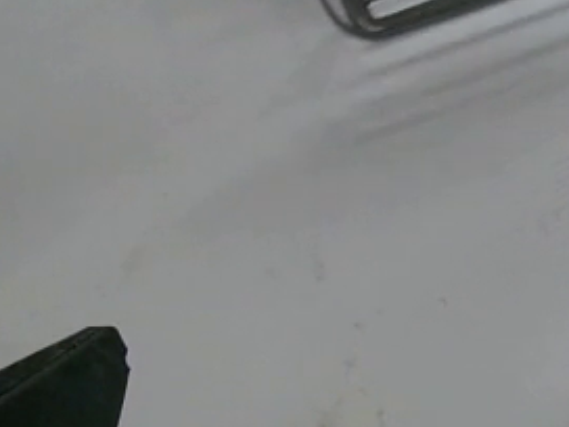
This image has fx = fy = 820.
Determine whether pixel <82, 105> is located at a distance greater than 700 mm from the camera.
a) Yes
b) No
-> b
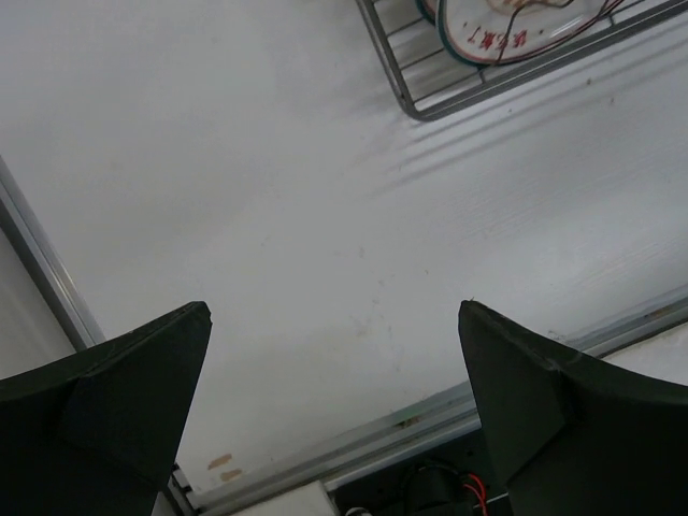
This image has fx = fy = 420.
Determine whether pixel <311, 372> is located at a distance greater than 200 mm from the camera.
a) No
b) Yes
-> b
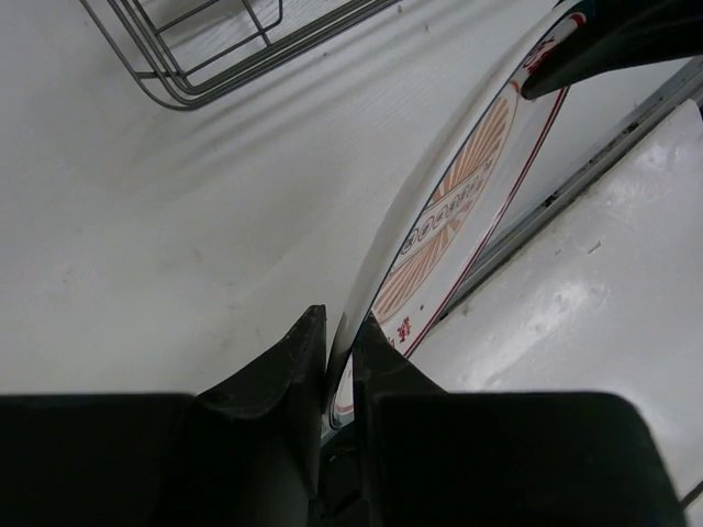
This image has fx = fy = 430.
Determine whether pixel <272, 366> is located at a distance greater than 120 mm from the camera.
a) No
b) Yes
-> a
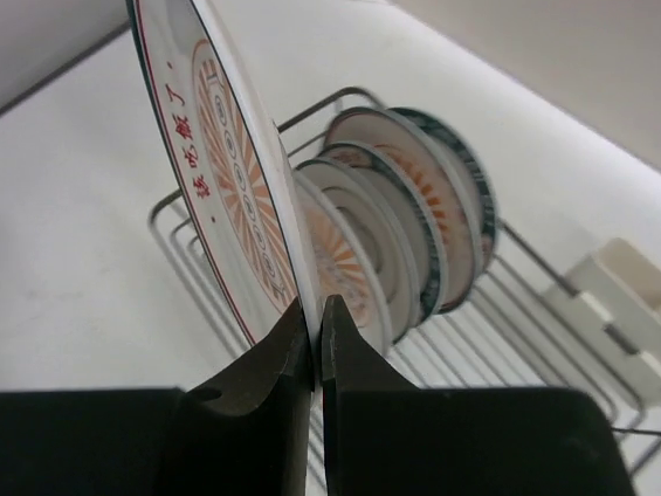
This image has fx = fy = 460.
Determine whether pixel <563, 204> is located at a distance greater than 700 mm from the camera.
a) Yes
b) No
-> b
